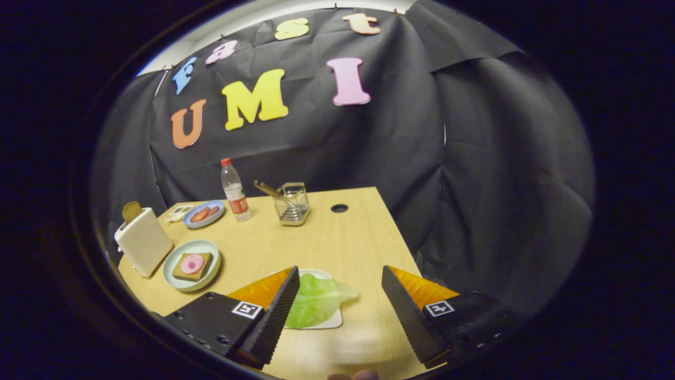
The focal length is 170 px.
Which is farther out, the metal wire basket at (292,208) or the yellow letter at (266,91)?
The yellow letter.

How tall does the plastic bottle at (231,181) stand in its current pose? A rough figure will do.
Around 9 inches.

